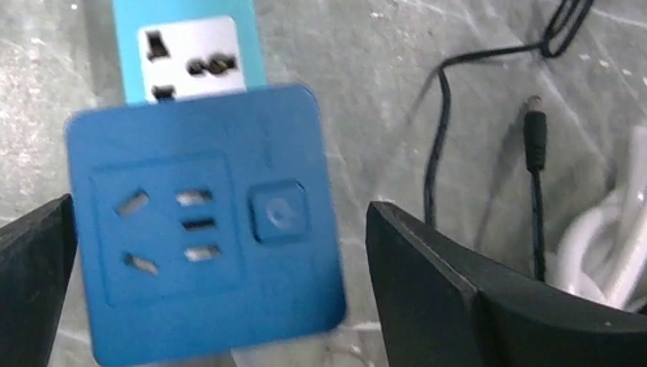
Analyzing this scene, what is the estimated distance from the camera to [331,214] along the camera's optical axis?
0.439ft

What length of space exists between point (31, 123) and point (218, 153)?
11.8cm

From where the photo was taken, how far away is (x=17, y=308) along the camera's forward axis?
0.10 meters

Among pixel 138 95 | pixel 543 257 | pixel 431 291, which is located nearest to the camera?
pixel 431 291

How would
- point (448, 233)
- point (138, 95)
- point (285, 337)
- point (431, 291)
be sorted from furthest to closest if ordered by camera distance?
1. point (448, 233)
2. point (138, 95)
3. point (285, 337)
4. point (431, 291)

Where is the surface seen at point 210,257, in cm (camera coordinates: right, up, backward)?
(-2.6, -1.7, -12.7)

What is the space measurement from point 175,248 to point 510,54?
0.18m

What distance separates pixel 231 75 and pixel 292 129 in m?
0.06

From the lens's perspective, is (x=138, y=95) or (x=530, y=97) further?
(x=530, y=97)

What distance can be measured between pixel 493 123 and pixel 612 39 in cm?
6.6

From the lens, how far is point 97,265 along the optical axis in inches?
4.75

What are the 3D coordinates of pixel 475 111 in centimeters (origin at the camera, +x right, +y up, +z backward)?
(6.1, 3.0, -24.2)

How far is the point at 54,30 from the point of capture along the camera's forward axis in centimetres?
20.8

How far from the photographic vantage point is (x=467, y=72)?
9.54 inches

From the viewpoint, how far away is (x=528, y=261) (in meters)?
0.24

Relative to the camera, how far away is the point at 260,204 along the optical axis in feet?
0.42

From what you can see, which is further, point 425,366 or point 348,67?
point 348,67

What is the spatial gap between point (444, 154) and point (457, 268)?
0.465ft

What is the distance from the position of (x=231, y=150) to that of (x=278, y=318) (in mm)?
39

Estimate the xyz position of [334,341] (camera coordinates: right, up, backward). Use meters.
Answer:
(0.003, -0.060, -0.225)

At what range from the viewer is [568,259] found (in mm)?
184

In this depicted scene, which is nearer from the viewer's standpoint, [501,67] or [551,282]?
[551,282]

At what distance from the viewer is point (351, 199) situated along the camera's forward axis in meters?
0.23
